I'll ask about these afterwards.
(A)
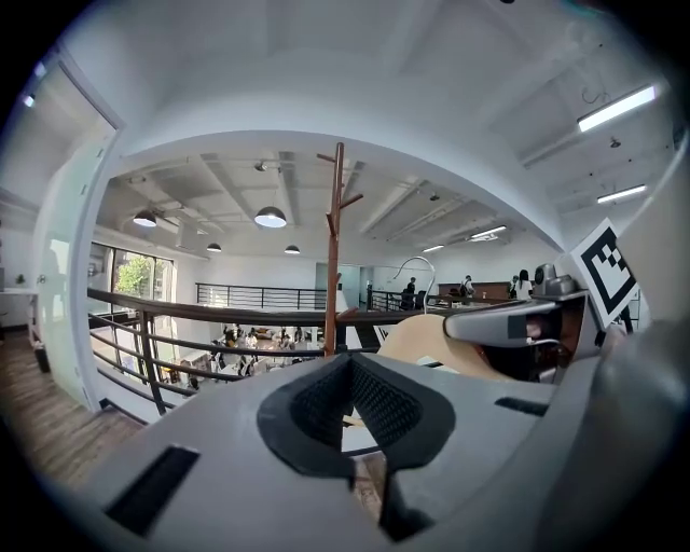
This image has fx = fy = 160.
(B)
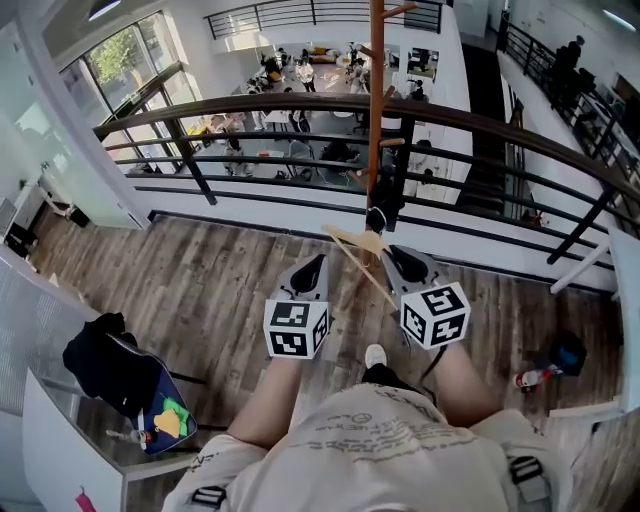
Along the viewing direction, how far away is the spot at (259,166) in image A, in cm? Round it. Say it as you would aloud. two hundred eleven centimetres
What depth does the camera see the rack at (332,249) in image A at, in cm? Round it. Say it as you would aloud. fifty-five centimetres
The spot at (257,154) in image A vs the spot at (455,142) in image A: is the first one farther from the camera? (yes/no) yes
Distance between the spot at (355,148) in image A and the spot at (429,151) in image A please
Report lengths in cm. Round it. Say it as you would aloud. sixty-eight centimetres
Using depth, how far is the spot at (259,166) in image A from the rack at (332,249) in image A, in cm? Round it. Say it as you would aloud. two hundred sixty centimetres
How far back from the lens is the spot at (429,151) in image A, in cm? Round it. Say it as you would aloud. one hundred sixteen centimetres
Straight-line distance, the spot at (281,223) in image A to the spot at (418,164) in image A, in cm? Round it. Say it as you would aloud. two hundred twenty-three centimetres
